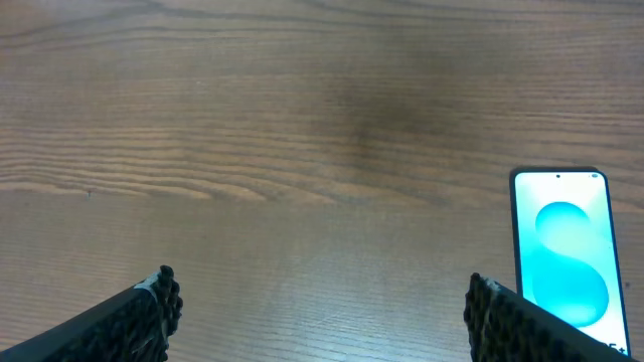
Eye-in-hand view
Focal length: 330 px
Depth reading at pixel (113, 45) in centimeters? -> approx. 41.2 centimetres
Depth reading at pixel (449, 50) in centimeters? -> approx. 33.5 centimetres
Depth reading at pixel (112, 177) in centimeters? -> approx. 37.2 centimetres
Depth reading at pixel (466, 45) in centimeters? -> approx. 33.3 centimetres
Depth reading at pixel (480, 186) in centimeters? -> approx. 30.2 centimetres
Depth reading at pixel (168, 301) in centimeters? -> approx. 9.6 centimetres
Give me the range from the camera to pixel (67, 309). [centimeters] -> approx. 34.7 centimetres
Tell me the distance between pixel (67, 309) and pixel (480, 186). [centimeters] -> approx. 44.3 centimetres
